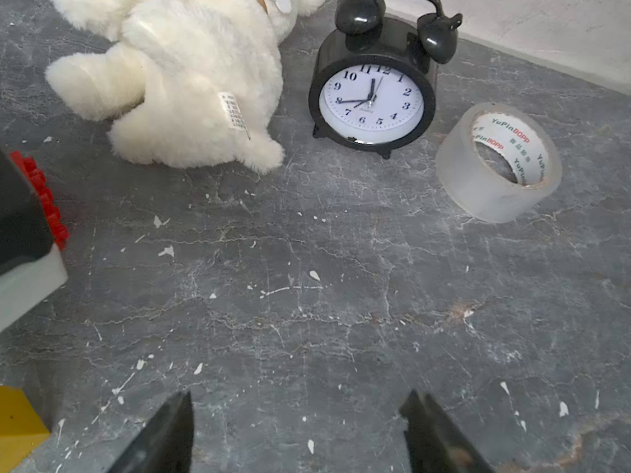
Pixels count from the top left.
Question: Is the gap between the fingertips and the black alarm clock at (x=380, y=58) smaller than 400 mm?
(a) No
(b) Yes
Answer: b

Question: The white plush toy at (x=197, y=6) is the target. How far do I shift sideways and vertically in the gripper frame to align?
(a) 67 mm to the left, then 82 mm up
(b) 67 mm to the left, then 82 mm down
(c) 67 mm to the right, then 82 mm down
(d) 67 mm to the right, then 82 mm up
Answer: a

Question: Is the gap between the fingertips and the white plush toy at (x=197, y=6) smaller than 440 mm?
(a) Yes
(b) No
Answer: a

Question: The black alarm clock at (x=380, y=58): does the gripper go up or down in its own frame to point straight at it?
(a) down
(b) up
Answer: b

